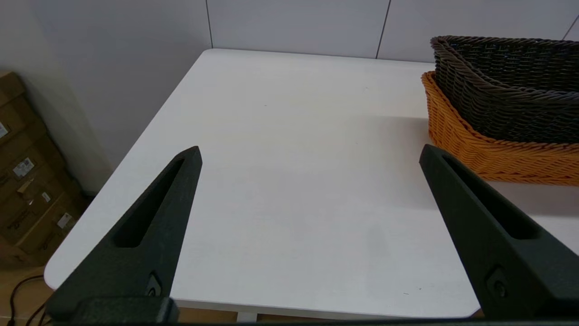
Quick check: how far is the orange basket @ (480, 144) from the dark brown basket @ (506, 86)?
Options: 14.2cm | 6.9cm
6.9cm
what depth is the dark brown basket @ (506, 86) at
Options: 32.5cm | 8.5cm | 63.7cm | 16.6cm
32.5cm
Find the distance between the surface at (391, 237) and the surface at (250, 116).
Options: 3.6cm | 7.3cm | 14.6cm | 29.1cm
29.1cm
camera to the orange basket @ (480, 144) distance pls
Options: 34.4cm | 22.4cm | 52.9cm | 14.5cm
34.4cm
